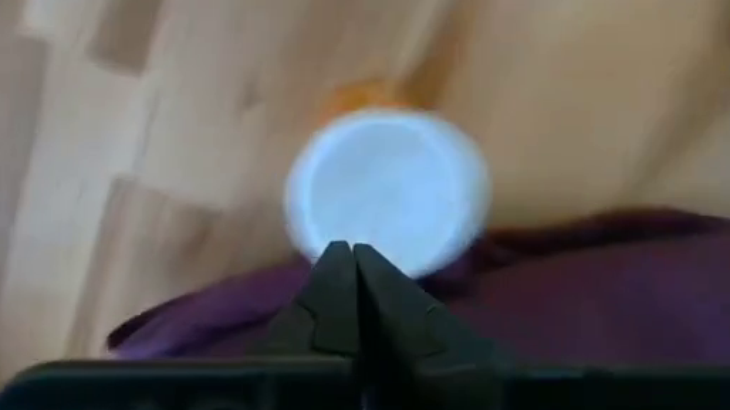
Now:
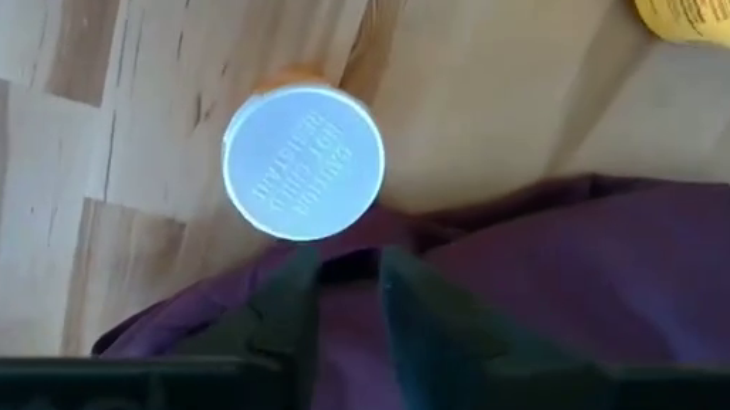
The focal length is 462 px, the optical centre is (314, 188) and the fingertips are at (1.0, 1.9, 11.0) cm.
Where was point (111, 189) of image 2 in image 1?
[145, 169]
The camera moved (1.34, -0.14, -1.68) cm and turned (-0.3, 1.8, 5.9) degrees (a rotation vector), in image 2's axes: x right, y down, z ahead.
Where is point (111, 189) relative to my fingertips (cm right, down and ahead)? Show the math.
In image 1: (145, 169)
Lens distortion: small
Without the rotation = (145, 169) rotated by (0.3, -1.8, -5.9) degrees = (127, 185)
Disparity in x = 127 - 111 = 16 px
Pixels from centre = 127 - 314 = -187 px
Depth = (focal length * move right - pixels from centre * move ahead) / disparity = (462 * 1.34 - (-187) * (-1.68)) / 16 = (619.08 - 314.16) / 16 = 304.92 / 16 = 19.1 cm
Right of the camera = (x - centre x) * depth / focal length = (111 - 314) * 19.1 / 462 = -8.4 cm
Down from the camera = (y - centre y) * depth / focal length = (189 - 188) * 19.1 / 462 = 0.0 cm
Offset = (right, down, depth) - fingertips = (-8.4, 0.0, 19.1) - (1.0, 1.9, 11.0) = (-9.4, -1.9, 8.1) cm
Is that point where the fingertips would close? no
